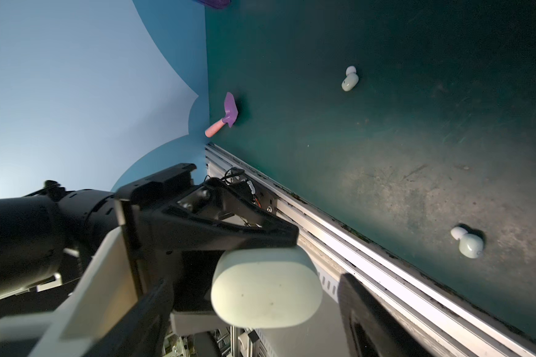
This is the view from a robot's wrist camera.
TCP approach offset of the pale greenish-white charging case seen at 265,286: 0.7 cm
